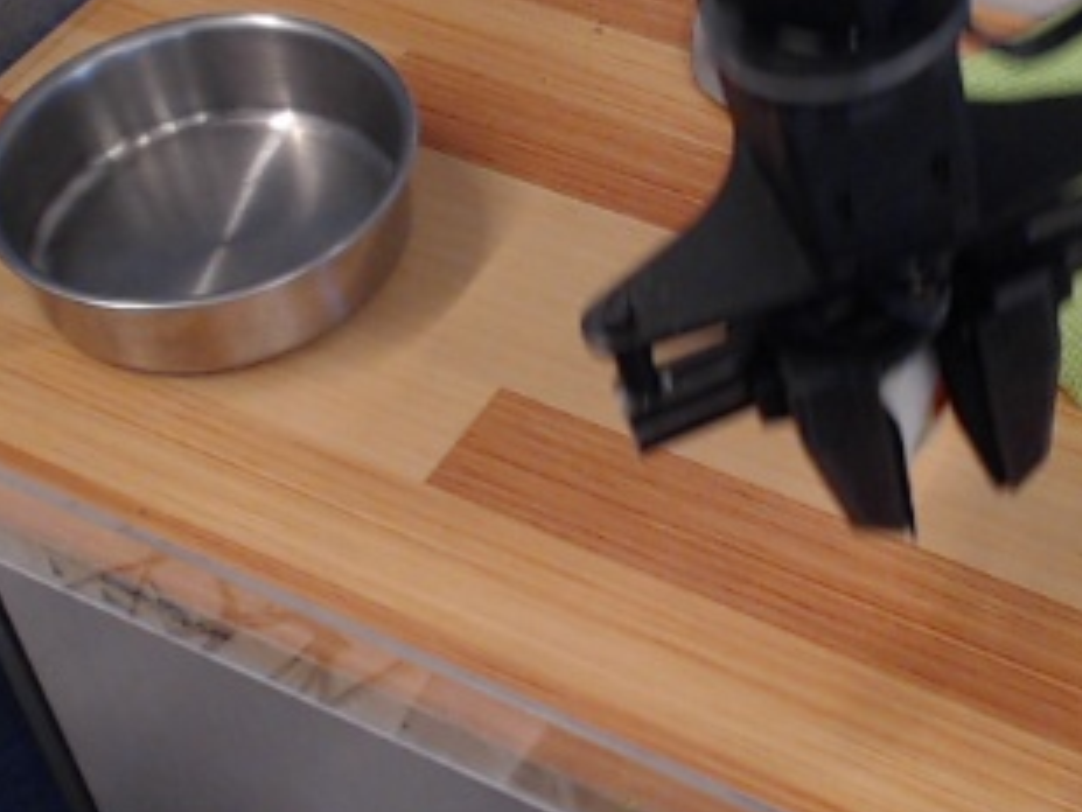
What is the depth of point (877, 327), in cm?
35.4
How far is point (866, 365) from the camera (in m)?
0.345
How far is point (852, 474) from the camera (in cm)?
36.3
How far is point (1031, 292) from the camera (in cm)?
34.7
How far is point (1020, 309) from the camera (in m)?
0.349
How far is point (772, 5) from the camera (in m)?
0.302
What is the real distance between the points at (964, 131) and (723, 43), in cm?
4.1
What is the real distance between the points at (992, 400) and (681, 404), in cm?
5.7
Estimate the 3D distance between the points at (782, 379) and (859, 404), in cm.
1.3
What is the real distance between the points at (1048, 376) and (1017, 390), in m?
0.006
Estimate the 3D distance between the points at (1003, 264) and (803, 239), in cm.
3.5
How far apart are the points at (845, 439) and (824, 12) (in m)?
0.086
